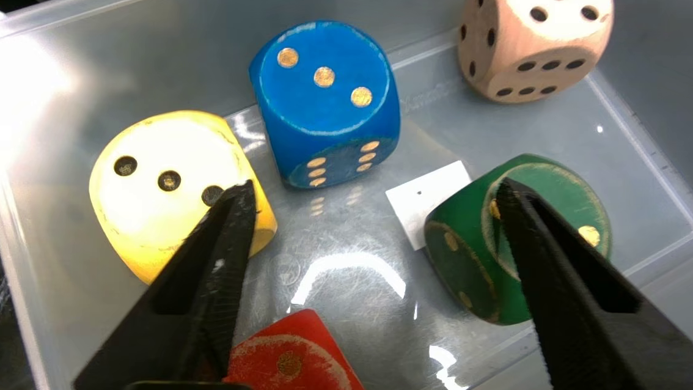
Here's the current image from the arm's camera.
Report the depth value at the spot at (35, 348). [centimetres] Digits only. 10.9
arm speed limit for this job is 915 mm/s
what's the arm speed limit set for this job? 915 mm/s
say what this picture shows some colorful dice sit in a clear plastic bin with dark gripper fingers reaching in from the bottom.
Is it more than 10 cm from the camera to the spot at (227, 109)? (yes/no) Yes.
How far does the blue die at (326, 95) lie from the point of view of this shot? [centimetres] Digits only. 14.5
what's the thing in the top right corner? a plain wooden die
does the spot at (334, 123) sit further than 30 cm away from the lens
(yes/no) No.
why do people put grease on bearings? it cuts friction and wear so the parts turn smoothly and last longer.
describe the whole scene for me several rounded dice in different colors are spread out in a see-through plastic container, along with a small white piece of paper. two dark gripper fingers come in from the bottom edge, and light reflects off the shiny plastic.
